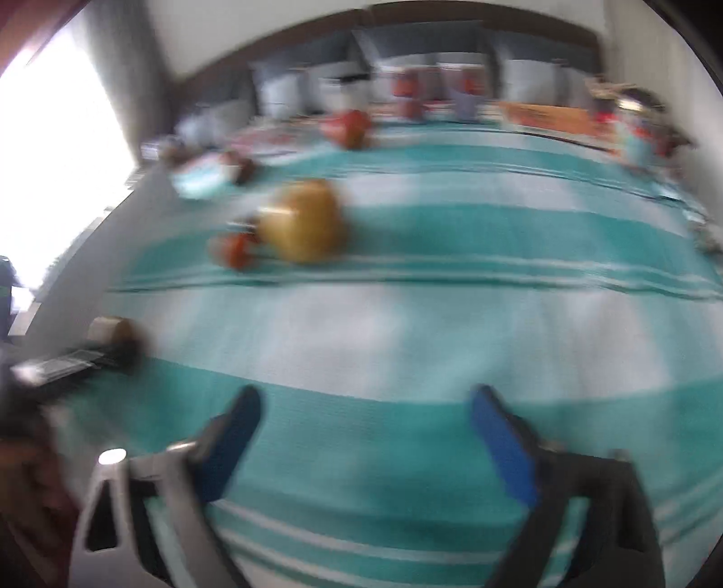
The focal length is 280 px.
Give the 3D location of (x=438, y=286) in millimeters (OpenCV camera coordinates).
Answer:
(45, -16, 169)

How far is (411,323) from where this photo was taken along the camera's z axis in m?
0.155

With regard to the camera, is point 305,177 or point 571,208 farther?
point 305,177

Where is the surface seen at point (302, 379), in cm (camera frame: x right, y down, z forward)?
(-3.4, 3.7, 14.5)

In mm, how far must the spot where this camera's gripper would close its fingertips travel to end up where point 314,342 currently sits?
47

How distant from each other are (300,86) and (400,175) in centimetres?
115.4

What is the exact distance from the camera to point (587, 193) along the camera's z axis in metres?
0.210

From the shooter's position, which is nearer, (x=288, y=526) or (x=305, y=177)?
(x=288, y=526)

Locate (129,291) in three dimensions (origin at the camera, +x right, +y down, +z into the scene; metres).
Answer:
(-0.295, -0.024, 0.255)

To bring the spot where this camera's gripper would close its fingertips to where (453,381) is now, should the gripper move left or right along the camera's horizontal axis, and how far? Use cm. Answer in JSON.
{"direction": "right", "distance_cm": 4.2}

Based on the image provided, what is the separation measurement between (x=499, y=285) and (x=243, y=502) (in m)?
0.191

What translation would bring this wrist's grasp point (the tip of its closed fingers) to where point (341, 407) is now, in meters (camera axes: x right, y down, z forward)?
(-0.013, 0.011, 0.002)

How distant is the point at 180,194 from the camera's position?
1.358 ft

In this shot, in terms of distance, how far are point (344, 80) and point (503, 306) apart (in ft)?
1.496

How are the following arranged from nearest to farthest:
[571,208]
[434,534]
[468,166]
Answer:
[434,534], [571,208], [468,166]

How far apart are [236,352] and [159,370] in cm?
7.6

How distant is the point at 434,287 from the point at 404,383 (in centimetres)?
6.6

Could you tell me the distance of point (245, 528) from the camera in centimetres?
9.5

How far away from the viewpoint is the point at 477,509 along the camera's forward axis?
88 mm

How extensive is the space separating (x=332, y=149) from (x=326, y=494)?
0.435m

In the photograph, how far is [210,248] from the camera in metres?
0.260

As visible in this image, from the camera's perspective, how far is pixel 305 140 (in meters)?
0.447

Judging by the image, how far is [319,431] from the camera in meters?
0.125

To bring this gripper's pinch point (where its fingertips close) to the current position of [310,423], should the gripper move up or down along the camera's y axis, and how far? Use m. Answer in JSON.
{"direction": "down", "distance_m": 0.019}

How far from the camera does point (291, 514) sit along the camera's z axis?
0.099 meters

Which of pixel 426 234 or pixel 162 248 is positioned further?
pixel 162 248

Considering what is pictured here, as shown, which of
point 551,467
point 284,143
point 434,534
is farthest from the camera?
point 284,143
